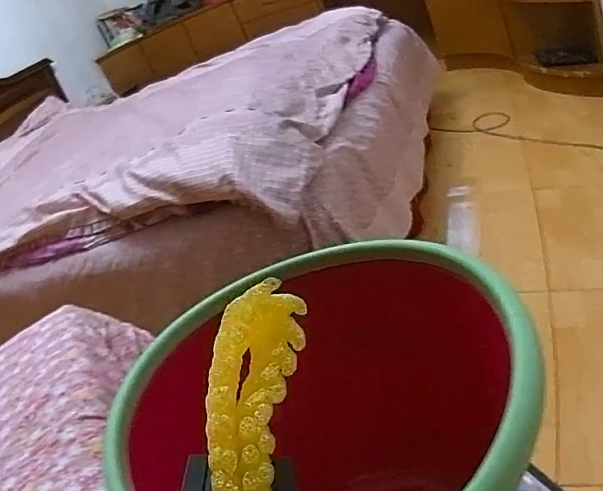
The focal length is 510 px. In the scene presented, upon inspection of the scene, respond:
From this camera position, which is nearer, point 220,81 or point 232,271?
point 232,271

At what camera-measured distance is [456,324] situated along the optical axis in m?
0.311

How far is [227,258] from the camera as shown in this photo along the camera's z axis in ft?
2.681

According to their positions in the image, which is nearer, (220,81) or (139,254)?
(139,254)

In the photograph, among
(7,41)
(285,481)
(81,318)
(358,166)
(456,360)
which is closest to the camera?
(285,481)

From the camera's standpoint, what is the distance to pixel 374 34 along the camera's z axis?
1.723 metres

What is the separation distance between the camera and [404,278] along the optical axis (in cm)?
33.1

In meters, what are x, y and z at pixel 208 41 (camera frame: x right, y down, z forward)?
(-0.566, -1.355, 3.122)

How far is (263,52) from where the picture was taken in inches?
72.41

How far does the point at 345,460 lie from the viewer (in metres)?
0.419

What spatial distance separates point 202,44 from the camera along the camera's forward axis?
3137mm

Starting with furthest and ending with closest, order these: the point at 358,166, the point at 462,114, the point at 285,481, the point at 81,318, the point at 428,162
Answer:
1. the point at 462,114
2. the point at 428,162
3. the point at 358,166
4. the point at 81,318
5. the point at 285,481

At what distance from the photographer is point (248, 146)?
0.784 m

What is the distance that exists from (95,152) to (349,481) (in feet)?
4.501

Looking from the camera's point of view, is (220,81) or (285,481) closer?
(285,481)

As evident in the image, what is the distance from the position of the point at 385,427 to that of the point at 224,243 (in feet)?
1.556

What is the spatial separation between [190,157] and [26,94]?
2.565 metres

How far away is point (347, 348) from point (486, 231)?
1.098 m

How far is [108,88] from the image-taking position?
345.9 centimetres

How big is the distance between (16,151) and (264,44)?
1.300 m

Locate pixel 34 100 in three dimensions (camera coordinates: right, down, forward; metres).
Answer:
(-1.580, -0.949, 2.723)

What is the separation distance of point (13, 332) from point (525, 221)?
1397 millimetres

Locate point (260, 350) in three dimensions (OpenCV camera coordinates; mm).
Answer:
(-9, 22, 107)
